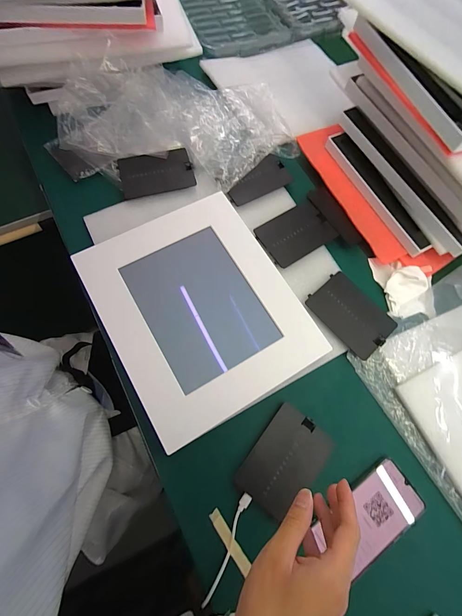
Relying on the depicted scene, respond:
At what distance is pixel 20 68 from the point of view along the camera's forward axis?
1.462ft

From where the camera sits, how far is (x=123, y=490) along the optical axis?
20.78 inches

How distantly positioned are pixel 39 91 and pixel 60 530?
2.233ft

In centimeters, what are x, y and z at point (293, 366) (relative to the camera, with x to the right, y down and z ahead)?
(8.2, 7.7, 38.9)

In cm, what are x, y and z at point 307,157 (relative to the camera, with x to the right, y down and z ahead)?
(13.6, -26.6, 51.8)

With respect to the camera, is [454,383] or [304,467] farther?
[454,383]

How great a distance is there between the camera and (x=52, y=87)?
0.528m

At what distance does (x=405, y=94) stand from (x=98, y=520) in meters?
0.804

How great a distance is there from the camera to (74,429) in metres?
0.377

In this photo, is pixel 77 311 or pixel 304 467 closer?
pixel 304 467

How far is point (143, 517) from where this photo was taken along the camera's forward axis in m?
1.080

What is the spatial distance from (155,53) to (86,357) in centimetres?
54.6

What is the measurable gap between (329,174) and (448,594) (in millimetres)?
595

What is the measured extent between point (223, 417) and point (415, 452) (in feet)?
0.852

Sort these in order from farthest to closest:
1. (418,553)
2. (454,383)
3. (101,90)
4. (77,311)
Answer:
1. (77,311)
2. (101,90)
3. (454,383)
4. (418,553)

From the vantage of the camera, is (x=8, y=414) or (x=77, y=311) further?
(x=77, y=311)

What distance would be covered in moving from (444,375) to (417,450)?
0.115 m

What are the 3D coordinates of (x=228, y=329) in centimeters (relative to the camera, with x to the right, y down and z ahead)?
(-0.4, 3.0, 41.1)

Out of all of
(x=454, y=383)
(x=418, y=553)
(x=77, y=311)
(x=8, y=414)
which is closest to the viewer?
(x=8, y=414)

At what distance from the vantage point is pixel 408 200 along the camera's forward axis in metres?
0.473

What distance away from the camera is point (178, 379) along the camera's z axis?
382mm

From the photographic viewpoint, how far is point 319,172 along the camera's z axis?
1.685 ft

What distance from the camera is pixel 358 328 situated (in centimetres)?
43.1
